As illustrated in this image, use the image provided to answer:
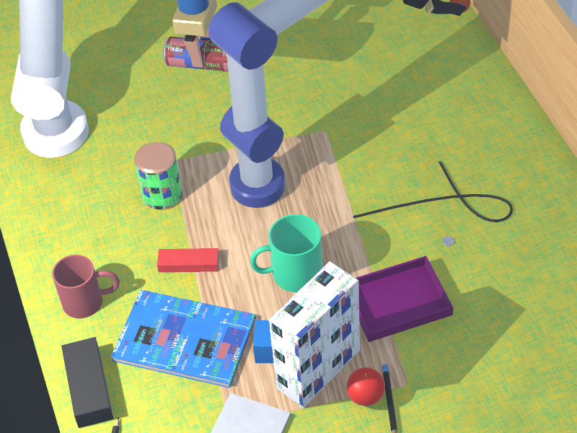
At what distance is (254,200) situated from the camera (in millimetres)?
2327

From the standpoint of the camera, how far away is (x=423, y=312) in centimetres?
218.2

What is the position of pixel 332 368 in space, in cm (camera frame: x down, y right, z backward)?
(24.5, 7.1, -208.8)

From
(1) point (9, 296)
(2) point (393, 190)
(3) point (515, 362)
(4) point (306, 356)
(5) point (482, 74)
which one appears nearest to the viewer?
(4) point (306, 356)

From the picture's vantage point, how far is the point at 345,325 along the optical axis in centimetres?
204.0

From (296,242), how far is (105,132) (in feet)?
1.574

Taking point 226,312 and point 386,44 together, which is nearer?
point 226,312

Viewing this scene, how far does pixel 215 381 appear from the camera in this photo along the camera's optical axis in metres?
2.112

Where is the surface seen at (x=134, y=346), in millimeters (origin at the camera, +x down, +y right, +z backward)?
(217, -257, -2158)

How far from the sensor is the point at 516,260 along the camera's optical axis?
88.31 inches

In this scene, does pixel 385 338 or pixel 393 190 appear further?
pixel 393 190

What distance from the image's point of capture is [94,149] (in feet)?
8.071

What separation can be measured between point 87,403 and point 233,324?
280mm

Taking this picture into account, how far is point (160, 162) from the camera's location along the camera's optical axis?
7.490ft

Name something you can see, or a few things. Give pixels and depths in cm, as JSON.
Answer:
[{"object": "box", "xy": [316, 333], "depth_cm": 196.7}]

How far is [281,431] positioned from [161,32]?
970 millimetres

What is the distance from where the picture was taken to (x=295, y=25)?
264.5cm

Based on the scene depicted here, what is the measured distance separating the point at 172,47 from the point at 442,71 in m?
0.562
